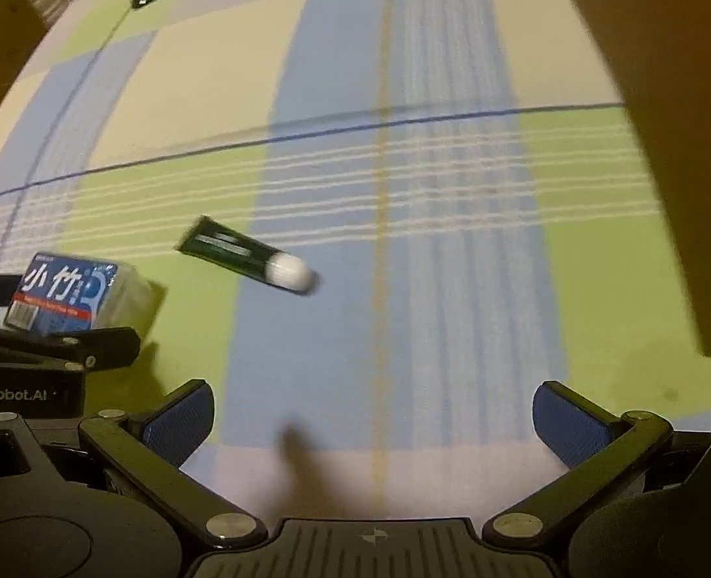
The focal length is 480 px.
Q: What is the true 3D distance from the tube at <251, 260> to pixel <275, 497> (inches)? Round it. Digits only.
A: 4
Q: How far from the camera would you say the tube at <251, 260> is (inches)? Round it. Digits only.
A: 9
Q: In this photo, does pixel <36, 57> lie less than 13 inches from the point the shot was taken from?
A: No
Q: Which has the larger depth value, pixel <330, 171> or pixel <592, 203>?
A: pixel <330, 171>
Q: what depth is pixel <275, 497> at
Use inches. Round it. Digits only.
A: 7
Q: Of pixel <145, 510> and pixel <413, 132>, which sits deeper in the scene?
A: pixel <413, 132>
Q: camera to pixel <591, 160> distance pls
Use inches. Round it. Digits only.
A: 9
